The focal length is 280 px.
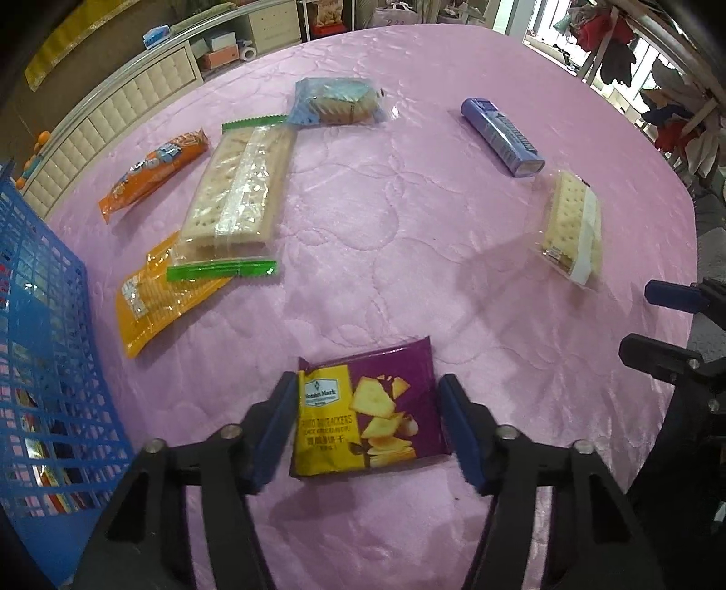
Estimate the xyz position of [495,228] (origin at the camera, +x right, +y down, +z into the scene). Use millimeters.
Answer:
(69, -41, 135)

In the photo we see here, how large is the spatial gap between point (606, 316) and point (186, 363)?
0.744 ft

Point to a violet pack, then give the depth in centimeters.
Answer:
(499,129), 14.5 centimeters

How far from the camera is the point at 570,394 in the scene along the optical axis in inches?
4.14

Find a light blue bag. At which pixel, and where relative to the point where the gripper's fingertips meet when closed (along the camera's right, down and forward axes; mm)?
(335, 100), offset (-21, -174, 21)

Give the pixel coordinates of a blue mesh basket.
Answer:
(41,363)

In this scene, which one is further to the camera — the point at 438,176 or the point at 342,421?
the point at 438,176

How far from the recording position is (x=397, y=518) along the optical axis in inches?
3.52

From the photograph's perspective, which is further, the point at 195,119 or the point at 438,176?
the point at 195,119

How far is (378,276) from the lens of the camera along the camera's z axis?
12.5cm

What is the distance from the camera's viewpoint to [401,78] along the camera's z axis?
0.193 meters

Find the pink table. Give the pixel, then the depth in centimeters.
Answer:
(409, 281), 12.4 centimeters

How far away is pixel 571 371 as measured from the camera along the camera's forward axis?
0.109 meters

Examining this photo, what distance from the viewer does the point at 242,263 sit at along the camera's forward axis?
12.2cm

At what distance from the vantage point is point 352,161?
5.92 inches

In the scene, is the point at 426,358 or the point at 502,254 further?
the point at 502,254

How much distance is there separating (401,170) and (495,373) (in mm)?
120

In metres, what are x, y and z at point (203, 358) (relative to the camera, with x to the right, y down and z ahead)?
(-0.076, 0.025, 0.111)

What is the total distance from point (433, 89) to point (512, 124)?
8.6cm

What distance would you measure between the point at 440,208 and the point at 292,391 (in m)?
0.115

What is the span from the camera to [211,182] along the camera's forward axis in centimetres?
13.4
